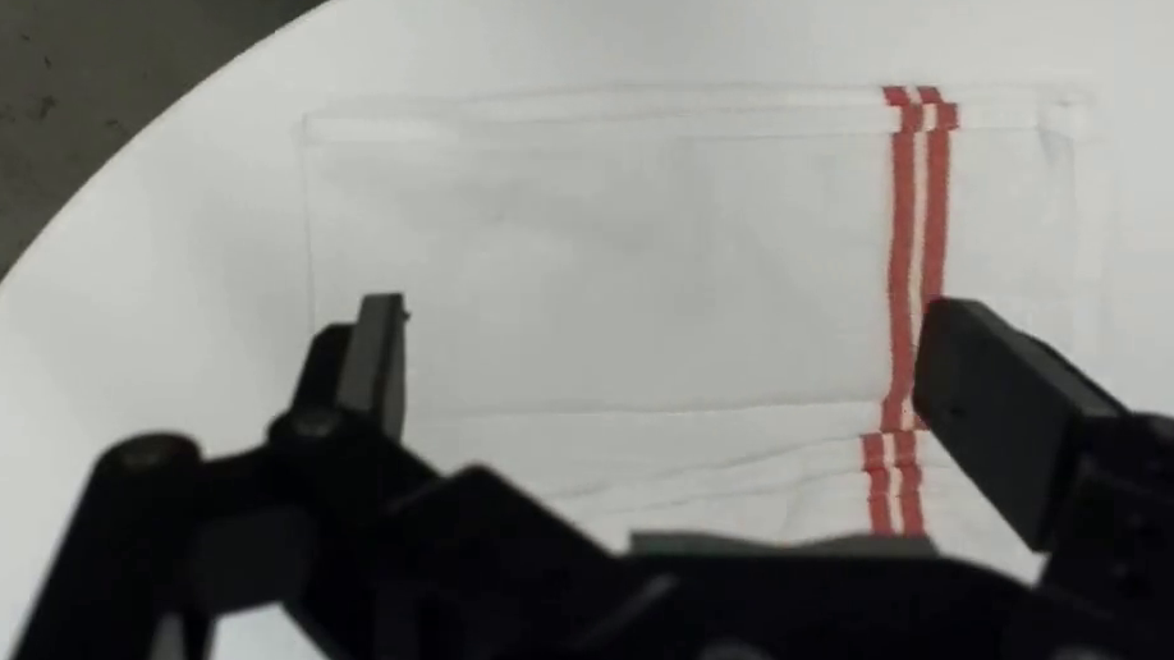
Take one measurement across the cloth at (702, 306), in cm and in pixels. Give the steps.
True size ≈ 19.8 cm
Opposite edges: (700, 530), (705, 90)
Apparent size = √((705 - 700)² + (530 - 90)²) = 440 px
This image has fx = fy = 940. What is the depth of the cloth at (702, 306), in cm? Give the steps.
Depth = focal length × true size / apparent size = 940 × 19.8 / 440 = 42.3 cm
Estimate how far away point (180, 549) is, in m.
0.093
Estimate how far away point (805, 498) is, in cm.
42.4
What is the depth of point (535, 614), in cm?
8.1
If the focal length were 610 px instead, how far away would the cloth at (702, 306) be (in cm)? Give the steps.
Depth = focal length × true size / apparent size = 610 × 19.8 / 440 = 27.4 cm
